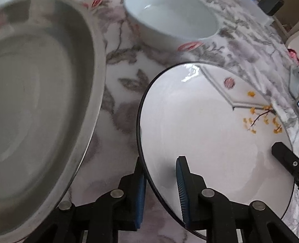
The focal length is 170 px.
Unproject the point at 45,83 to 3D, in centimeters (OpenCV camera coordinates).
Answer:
(-9.1, -3.2, 12.5)

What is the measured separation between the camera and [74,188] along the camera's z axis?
0.419 feet

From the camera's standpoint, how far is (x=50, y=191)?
2.85 inches

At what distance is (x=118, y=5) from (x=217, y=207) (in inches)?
10.99

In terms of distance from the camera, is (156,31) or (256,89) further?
(256,89)

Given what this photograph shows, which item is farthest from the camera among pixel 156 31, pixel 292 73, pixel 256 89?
pixel 292 73

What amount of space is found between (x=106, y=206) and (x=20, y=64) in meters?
0.150

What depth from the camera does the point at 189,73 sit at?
0.165 meters

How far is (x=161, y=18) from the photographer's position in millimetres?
189

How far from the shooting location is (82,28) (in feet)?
0.368

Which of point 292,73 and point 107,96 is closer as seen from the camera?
point 107,96

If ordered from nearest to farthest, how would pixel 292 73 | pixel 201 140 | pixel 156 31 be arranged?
1. pixel 156 31
2. pixel 201 140
3. pixel 292 73

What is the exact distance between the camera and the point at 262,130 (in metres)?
0.174

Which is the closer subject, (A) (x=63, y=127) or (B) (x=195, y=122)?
(A) (x=63, y=127)

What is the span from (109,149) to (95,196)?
0.044 meters

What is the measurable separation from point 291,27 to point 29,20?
0.813m

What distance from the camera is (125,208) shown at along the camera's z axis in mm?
72

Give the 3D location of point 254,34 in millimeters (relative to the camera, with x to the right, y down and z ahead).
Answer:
(222, -187, 275)

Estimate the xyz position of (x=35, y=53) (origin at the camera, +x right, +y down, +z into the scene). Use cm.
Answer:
(-11.2, -6.5, 12.8)

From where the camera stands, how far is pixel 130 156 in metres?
0.147

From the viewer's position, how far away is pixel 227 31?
24.6 centimetres

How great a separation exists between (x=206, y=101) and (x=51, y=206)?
6.50 inches

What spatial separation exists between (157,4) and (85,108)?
184 mm
